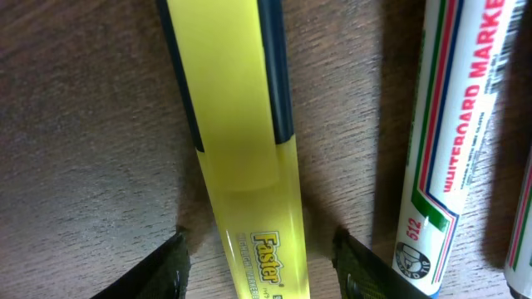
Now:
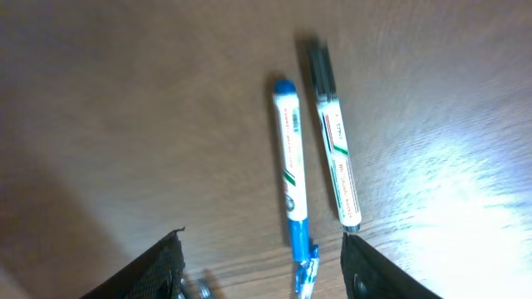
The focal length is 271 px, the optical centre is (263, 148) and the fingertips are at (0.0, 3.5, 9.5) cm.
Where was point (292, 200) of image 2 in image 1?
[426, 260]
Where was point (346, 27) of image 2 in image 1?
out of view
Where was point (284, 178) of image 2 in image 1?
[411, 208]
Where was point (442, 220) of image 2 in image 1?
out of view
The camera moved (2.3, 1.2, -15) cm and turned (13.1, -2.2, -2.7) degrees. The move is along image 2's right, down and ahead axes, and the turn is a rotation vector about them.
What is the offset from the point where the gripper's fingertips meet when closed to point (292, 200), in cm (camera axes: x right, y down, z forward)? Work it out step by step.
In image 1: (426, 260)
Lens distortion: small
Corrected for the turn = (426, 260) rotated by (-13.1, 2.2, 2.7) degrees = (457, 356)
Parallax in x = 457 - 292 = 165 px
Pixels from centre = 457 - 263 = 194 px
Depth = (focal length * move right - pixels from centre * move ahead) / parallax = (271 * 2.3 - 194 * (-15)) / 165 = (623.3 - (-2910)) / 165 = 3533.3 / 165 = 21.4 cm
Right of the camera = (x - centre x) * depth / focal length = (292 - 263) * 21.4 / 271 = 2.3 cm
Down from the camera = (y - centre y) * depth / focal length = (200 - 148) * 21.4 / 271 = 4.1 cm
From the fingertips = (right, down, depth) - fingertips = (2.3, 4.1, 21.4) - (0.0, 3.5, 9.5) = (2.3, 0.6, 11.9) cm
Between the fingers? no
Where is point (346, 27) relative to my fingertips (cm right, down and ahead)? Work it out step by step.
In image 1: out of view, so can't triangulate
Depth: about 18.5 cm
Right of the camera = (x - centre x) * depth / focal length = (346 - 263) * 18.5 / 271 = 5.7 cm
Down from the camera = (y - centre y) * depth / focal length = (27 - 148) * 18.5 / 271 = -8.3 cm
From the fingertips = (right, down, depth) - fingertips = (5.7, -8.3, 18.5) - (0.0, 3.5, 9.5) = (5.7, -11.8, 9.0) cm
Between the fingers? no
